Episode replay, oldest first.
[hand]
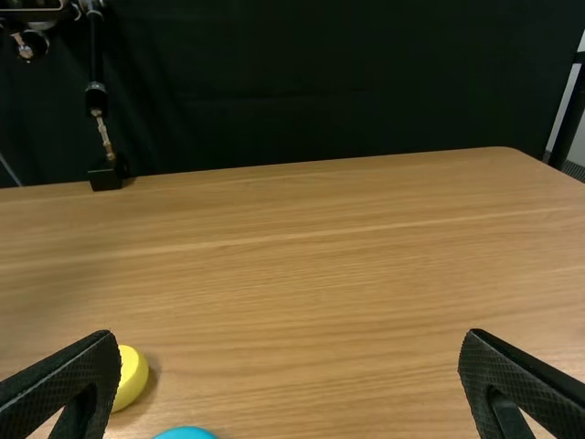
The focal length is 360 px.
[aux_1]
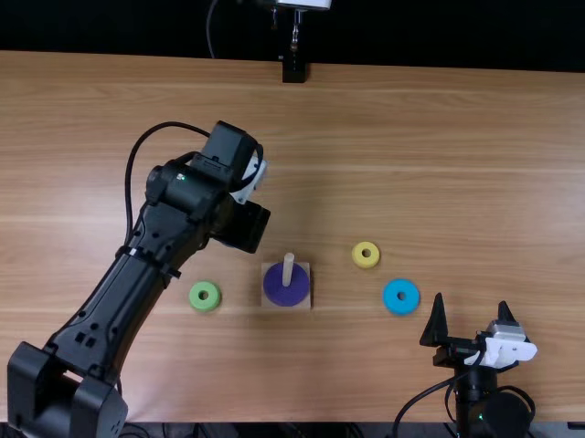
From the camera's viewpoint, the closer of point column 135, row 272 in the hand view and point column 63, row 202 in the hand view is point column 135, row 272 in the hand view.
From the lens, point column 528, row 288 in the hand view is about 33 cm away.
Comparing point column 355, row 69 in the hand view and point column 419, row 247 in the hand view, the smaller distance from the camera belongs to point column 419, row 247 in the hand view.
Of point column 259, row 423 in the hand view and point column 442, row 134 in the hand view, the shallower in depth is point column 259, row 423 in the hand view.
